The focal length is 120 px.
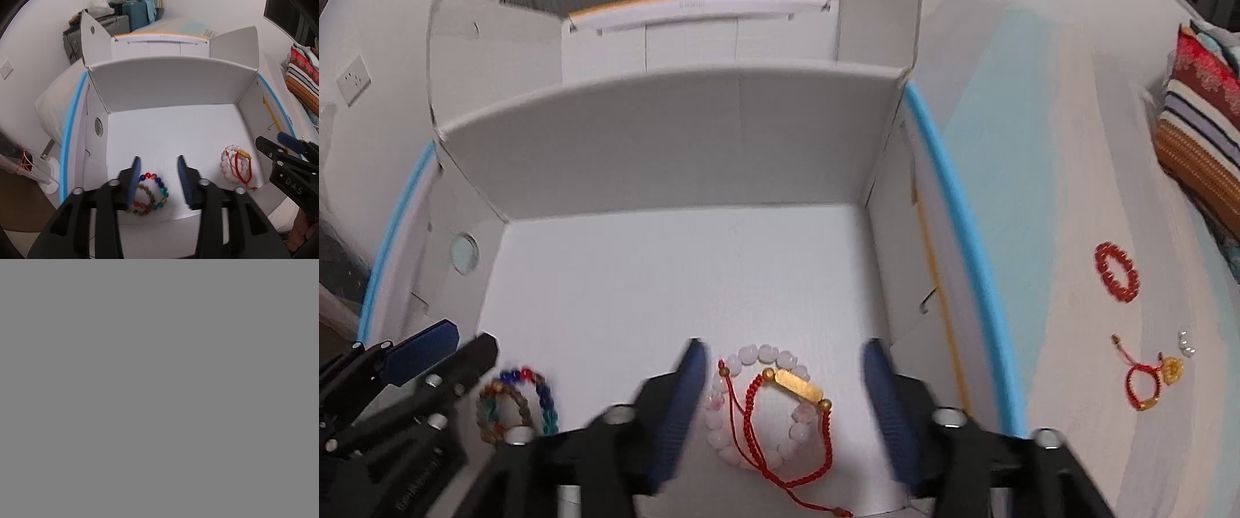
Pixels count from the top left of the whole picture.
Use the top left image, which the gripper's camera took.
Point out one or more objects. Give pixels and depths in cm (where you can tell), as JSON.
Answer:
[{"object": "multicoloured bead bracelet", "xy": [159, 183]}, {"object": "open white box", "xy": [163, 93], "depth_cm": 22.5}, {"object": "brown bead bracelet", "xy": [148, 194]}]

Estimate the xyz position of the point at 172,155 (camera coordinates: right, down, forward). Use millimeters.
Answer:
(25, 45, 212)

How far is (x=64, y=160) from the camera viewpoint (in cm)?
8.7

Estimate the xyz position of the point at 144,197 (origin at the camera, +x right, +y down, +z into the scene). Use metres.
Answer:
(-0.022, 0.108, 0.177)

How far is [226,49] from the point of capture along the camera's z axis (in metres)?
0.262

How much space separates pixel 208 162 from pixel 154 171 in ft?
0.324

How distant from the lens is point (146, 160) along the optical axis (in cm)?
20.7

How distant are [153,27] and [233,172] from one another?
0.973m

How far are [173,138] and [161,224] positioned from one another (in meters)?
0.156

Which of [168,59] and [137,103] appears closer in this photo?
[168,59]

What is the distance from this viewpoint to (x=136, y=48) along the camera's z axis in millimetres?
320

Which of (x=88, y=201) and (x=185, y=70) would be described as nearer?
(x=88, y=201)

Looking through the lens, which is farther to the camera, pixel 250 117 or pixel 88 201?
pixel 250 117

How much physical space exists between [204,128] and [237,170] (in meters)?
0.111

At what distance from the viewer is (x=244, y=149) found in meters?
0.220

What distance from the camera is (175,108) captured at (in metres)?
0.260

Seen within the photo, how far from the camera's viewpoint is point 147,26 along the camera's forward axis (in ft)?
2.248

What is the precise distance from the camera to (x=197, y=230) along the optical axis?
14.8 centimetres
